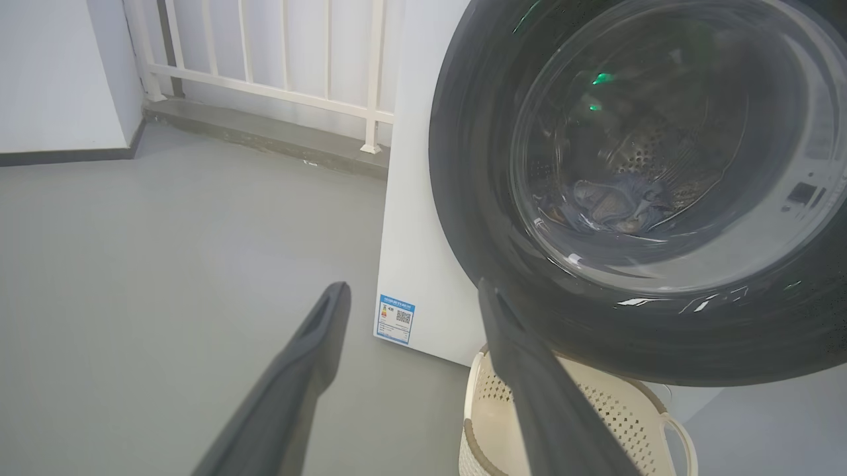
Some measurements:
### How wide should I open the fingers to get around the blue label at x=396, y=319 (inches)? Return JSON.
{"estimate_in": 2.7}

### What's the length of the vector from the washing machine at x=423, y=217 to the blue label at x=396, y=319 (inches)? Return JSON.
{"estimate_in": 8.9}

### The clothes at x=613, y=204 — depth (inches)? Return JSON.
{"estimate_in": 19.9}

### Is the washing machine at x=423, y=217 or the blue label at x=396, y=319 the nearer one? Return JSON.
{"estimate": "washing machine"}

